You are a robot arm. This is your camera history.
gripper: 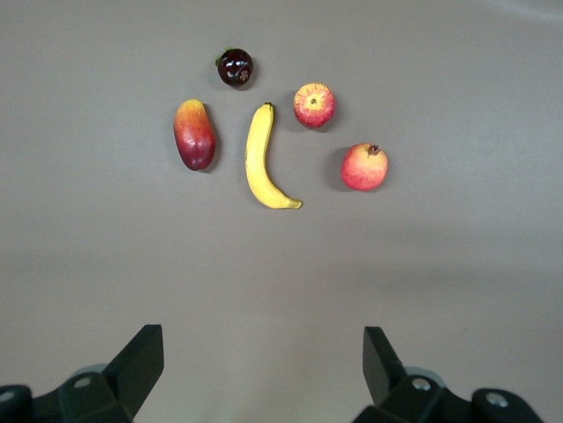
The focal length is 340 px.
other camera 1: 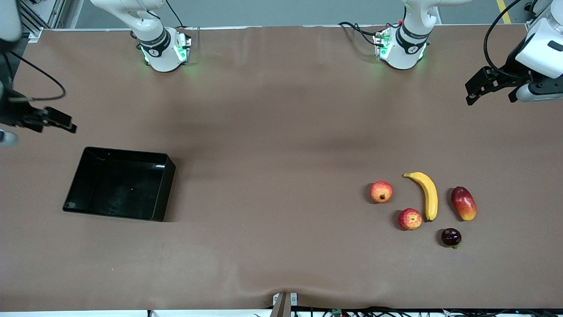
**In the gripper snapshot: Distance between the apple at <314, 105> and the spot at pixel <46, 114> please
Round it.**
20 inches

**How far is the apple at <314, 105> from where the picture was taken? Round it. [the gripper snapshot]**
22 inches

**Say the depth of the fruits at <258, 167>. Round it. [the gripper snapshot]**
23 inches

